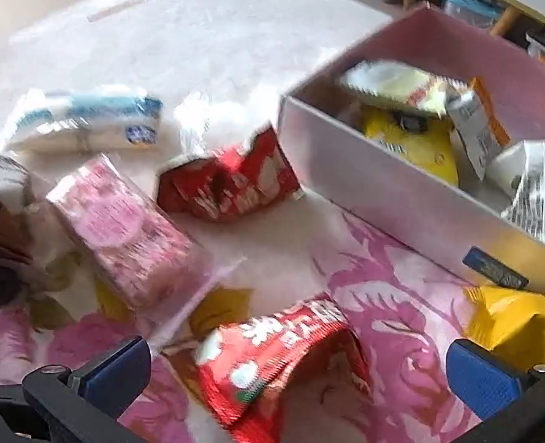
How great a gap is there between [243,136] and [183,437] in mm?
166

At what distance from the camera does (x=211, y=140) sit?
25.4cm

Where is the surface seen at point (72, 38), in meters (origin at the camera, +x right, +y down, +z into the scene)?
(-0.160, -0.145, 0.316)

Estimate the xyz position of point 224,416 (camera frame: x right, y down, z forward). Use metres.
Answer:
(-0.017, 0.066, 0.145)

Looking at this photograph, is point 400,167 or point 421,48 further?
point 421,48

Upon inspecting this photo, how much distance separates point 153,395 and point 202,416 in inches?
0.81

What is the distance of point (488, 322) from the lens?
15.6cm

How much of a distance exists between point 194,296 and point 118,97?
132 mm

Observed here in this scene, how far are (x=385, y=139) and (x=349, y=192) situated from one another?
0.116 ft

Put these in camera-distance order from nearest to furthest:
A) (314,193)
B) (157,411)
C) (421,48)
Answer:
(157,411), (314,193), (421,48)

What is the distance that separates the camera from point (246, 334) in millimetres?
160

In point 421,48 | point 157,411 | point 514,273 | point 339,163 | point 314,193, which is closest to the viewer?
point 157,411

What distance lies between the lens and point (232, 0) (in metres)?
0.368

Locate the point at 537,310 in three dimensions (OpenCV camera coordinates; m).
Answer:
(0.096, 0.032, 0.144)

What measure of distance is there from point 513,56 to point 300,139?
204 mm

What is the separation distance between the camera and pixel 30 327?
17.3 centimetres

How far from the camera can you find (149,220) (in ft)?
0.603

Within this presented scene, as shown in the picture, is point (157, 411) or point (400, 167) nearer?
point (157, 411)

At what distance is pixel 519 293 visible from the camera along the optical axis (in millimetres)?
173

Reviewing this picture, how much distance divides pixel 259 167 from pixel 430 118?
0.112 meters

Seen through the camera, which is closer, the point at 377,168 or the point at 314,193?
the point at 377,168

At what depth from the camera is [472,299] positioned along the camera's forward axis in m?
0.198

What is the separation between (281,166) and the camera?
0.703ft
